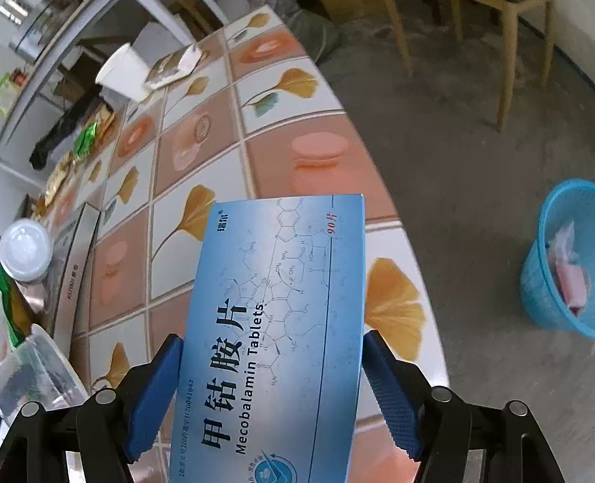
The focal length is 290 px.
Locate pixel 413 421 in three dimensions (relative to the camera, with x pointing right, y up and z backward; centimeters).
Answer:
(3.2, -4.7, -6.2)

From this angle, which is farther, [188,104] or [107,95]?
[107,95]

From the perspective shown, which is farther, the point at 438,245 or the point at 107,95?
the point at 107,95

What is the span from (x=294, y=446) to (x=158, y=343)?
0.424 feet

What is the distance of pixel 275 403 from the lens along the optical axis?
0.259 feet

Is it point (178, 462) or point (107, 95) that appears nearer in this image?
point (178, 462)

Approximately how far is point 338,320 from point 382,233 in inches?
2.59

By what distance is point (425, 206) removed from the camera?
0.61 metres

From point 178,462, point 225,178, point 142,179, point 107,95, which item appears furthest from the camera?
point 107,95

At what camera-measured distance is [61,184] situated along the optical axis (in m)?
0.41

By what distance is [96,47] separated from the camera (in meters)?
1.27

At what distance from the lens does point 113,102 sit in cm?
101.2

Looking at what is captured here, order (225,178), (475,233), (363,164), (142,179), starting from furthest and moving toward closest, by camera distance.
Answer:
(475,233)
(142,179)
(225,178)
(363,164)

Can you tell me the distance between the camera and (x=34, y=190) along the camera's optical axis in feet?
3.27

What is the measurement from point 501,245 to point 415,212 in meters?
0.21

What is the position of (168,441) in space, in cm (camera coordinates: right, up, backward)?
(-7.7, -12.1, -13.2)

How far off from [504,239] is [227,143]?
58.3cm

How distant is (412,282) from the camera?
0.13 metres

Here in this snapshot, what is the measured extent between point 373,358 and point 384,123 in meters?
0.77

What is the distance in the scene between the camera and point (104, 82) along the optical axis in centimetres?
28.6

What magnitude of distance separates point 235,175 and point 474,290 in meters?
0.53

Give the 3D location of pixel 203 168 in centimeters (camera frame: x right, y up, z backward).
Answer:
(-7.2, 5.7, -21.0)

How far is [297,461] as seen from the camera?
69 mm
